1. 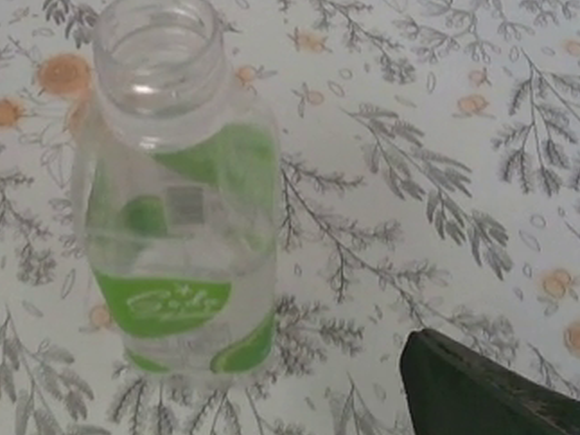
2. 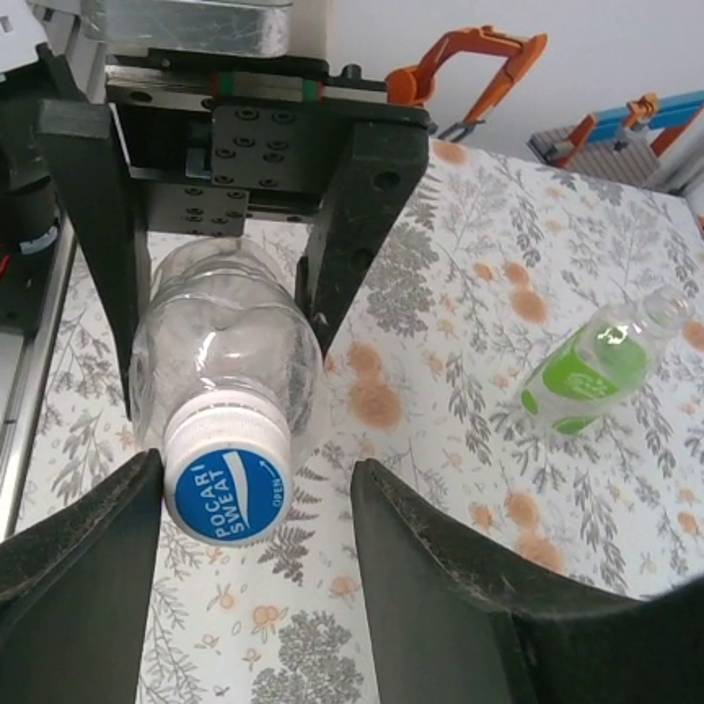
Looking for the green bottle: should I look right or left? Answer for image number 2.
right
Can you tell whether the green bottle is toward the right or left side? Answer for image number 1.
left
